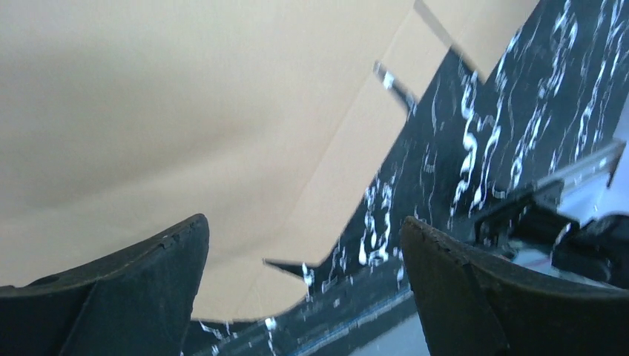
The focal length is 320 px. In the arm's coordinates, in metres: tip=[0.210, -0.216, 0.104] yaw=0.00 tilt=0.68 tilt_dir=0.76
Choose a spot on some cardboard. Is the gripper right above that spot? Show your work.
Cardboard: pixel (208, 107)
Spot straight below the gripper: (237, 157)
Offset right in the image ~ -0.015 m
Offset up in the image ~ 0.036 m
Image right, in the arm's axes = (cos(yaw), sin(yaw)) = (cos(0.00), sin(0.00)) = (1.000, 0.000)
Image up, in the arm's axes = (-sin(yaw), cos(yaw)) = (0.000, 1.000)
Move = offset right * image right + offset up * image up = -0.015 * (1.000, 0.000) + 0.036 * (0.000, 1.000) = (-0.015, 0.036) m
Target = tip + move = (0.210, -0.216) + (-0.015, 0.036) = (0.195, -0.180) m
Distance to move = sqrt((-0.015)**2 + 0.036**2) = 0.039 m
Lined up (within 0.02 m)? 0.039 >= 0.02, so no
